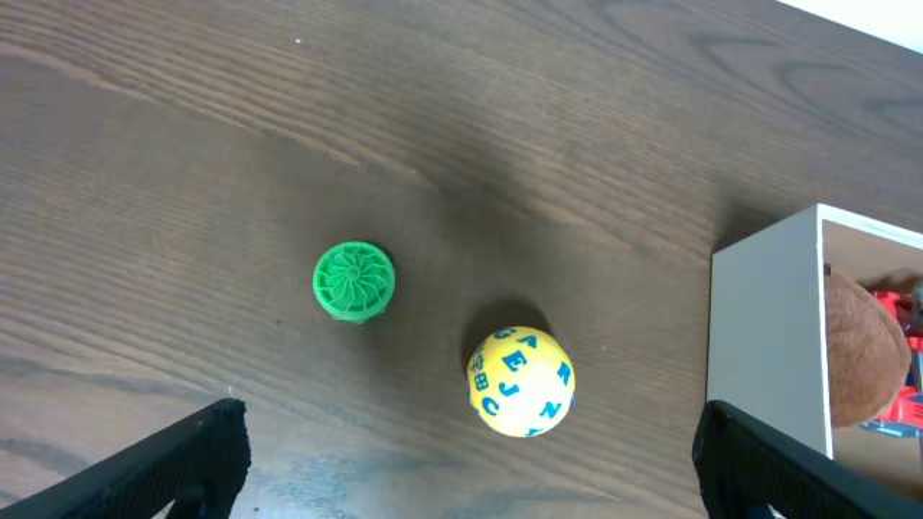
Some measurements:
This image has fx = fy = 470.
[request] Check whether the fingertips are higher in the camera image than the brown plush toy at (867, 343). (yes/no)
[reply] No.
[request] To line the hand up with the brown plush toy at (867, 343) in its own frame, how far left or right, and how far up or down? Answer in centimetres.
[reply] The sideways and vertical offset from the gripper's axis to the brown plush toy at (867, 343) is 24.9 centimetres to the right and 10.0 centimetres down.
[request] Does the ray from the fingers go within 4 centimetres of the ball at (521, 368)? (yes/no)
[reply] No.
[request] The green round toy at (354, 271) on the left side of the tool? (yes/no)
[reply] Yes.
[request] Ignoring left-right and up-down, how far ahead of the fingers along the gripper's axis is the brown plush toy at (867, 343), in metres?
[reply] That'd be 0.164 metres.
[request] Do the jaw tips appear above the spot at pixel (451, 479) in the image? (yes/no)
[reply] Yes.
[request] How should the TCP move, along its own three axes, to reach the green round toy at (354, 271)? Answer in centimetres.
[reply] Move the gripper 7.1 centimetres to the left, 6.7 centimetres down and 19.8 centimetres forward.
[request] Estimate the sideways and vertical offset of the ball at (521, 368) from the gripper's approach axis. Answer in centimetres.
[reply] The in-plane displacement from the gripper axis to the ball at (521, 368) amounts to 3.2 centimetres to the right and 9.8 centimetres down.
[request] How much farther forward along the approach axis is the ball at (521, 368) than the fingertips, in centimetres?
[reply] Close to 13.9 centimetres.
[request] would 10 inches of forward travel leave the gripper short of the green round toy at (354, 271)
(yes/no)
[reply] No.
